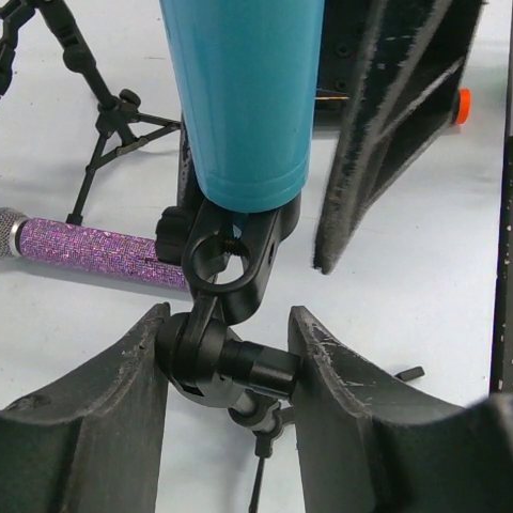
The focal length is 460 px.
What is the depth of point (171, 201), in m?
0.461
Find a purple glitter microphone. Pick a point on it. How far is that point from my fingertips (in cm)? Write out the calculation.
Where the fingertips would meet: pixel (233, 316), depth ≈ 14.9 cm
Purple glitter microphone: pixel (97, 251), depth ≈ 40.8 cm
Forward = object depth - fingertip depth = 40.8 - 14.9 = 25.9 cm
Right of the fingertips ≈ -12.3 cm
Down from the fingertips ≈ -2.4 cm
Total distance = sqrt(forward^2 + right^2 + down^2) = sqrt(25.9^2 + (-12.3)^2 + (-2.4)^2) = 28.8 cm
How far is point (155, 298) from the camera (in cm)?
42.0
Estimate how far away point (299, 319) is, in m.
0.128
